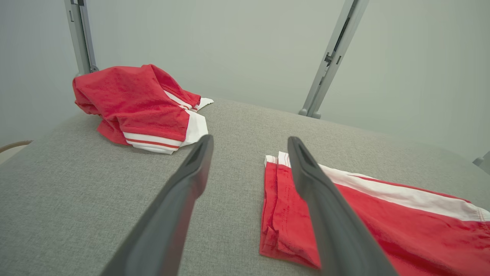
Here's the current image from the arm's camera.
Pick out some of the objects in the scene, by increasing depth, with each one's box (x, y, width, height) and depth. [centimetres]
- red and white garment: [260, 152, 230, 124], 23.2 cm
- red and white garment: [72, 64, 141, 90], 26.8 cm

